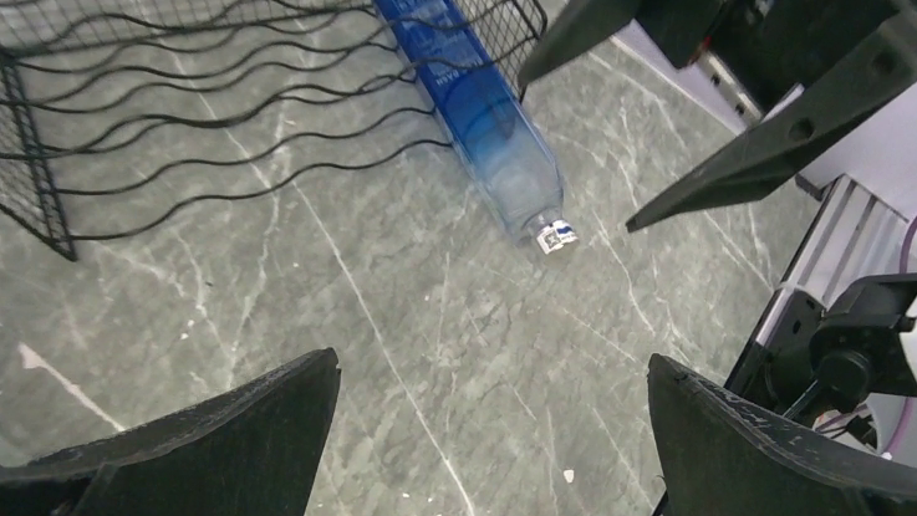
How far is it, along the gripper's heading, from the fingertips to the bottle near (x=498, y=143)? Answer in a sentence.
The remaining forward travel before the fingers are even with the bottle near (x=498, y=143) is 28.8 cm.
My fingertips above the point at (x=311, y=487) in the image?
Yes.
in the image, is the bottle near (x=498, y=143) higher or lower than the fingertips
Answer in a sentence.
In the image, the bottle near (x=498, y=143) appears higher than the fingertips.
